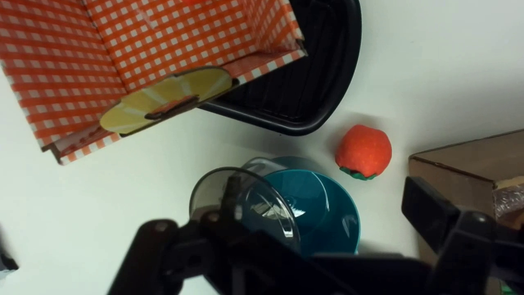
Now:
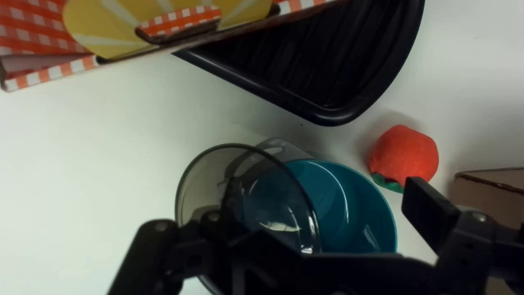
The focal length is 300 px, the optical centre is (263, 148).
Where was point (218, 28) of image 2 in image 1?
[199, 100]
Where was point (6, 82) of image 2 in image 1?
[61, 158]
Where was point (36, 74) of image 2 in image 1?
[80, 150]
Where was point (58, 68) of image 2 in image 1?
[95, 143]
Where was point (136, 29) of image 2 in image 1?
[146, 115]
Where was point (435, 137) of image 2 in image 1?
[388, 130]
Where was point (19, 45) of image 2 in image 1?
[63, 130]
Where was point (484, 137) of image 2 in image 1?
[430, 122]
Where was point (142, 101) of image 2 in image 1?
[148, 137]
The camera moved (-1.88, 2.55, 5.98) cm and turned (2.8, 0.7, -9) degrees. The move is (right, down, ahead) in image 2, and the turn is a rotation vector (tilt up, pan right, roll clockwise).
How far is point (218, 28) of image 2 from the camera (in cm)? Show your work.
Same point in image 1: (199, 100)
Lens distortion: small
Corrected for the turn = (199, 100) rotated by (-2.8, -0.7, 9) degrees = (203, 105)
Disparity in y = 105 − 28 = 77 px
Pixels from centre = 105 − 148 = -43 px
Depth = (focal length × move down − pixels from centre × move ahead) / disparity = (300 × 2.55 − (-43) × 5.98) / 77 = (765 − (-257.14)) / 77 = 1022.14 / 77 = 13.3 cm
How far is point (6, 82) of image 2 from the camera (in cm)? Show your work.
Same point in image 1: (61, 158)
Lens distortion: small
Corrected for the turn = (61, 158) rotated by (-2.8, -0.7, 9) degrees = (55, 140)
Disparity in y = 140 − 82 = 58 px
Pixels from centre = 140 − 148 = -8 px
Depth = (focal length × move down − pixels from centre × move ahead) / disparity = (300 × 2.55 − (-8) × 5.98) / 58 = (765 − (-47.84)) / 58 = 812.84 / 58 = 14.0 cm
